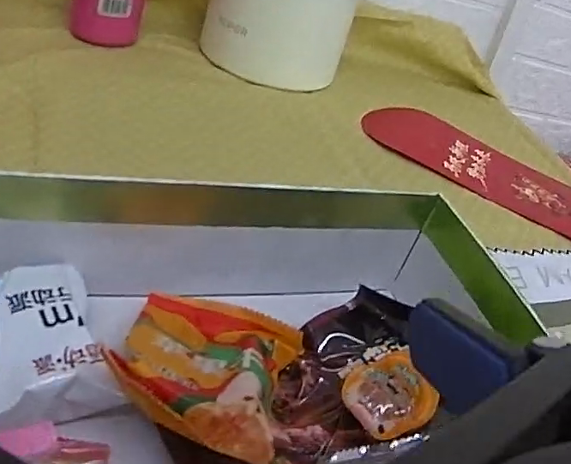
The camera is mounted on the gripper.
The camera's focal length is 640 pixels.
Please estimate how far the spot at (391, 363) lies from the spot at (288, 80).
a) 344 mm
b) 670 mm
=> a)
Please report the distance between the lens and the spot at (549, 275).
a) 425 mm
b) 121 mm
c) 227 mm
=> a)
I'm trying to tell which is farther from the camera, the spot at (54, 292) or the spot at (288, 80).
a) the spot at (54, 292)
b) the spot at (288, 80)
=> b)
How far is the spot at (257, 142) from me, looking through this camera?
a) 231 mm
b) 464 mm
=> b)
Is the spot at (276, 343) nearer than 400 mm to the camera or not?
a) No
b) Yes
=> b)
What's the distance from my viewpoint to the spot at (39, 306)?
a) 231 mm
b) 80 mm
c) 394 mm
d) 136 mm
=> a)
